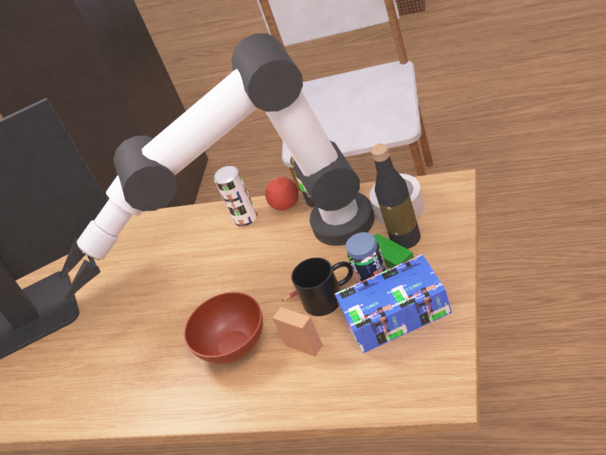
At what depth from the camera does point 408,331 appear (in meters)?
1.569

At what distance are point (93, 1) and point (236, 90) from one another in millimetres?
1554

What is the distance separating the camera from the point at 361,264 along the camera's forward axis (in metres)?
1.584

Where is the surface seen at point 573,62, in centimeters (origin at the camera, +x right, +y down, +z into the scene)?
(104.4, -63.7, 344.7)

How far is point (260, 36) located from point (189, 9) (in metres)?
3.260

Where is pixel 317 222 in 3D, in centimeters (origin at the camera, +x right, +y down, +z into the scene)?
(2.8, -1.0, 179.1)

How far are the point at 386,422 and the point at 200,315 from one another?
43.0 centimetres

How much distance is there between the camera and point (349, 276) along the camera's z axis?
5.475ft

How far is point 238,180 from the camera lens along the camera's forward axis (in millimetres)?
1823

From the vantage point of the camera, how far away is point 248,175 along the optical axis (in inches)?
138.82

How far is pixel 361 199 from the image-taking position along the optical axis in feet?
5.914

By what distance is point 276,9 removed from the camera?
2837mm

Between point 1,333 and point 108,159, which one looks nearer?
point 1,333

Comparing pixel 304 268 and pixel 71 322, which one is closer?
pixel 304 268

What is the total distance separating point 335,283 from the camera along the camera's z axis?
5.371ft

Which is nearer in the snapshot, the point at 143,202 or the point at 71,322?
the point at 143,202

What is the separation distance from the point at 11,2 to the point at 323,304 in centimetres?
173.2
